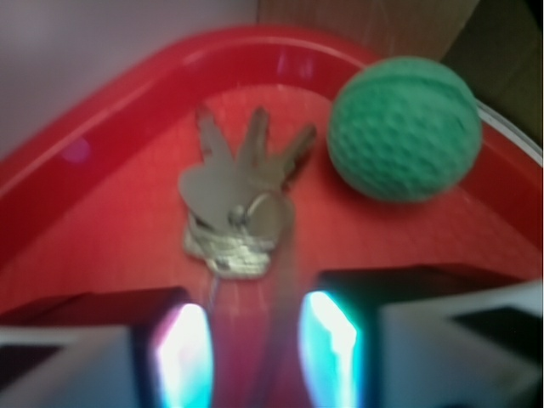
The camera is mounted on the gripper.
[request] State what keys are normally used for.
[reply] Keys are normally used for opening and closing locks.
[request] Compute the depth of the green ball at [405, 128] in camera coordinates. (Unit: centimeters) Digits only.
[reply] 6.3
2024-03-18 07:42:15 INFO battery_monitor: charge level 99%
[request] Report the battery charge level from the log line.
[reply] 99%
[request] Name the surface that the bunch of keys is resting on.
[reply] the red tray
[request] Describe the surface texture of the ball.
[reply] It is covered in small dimples.
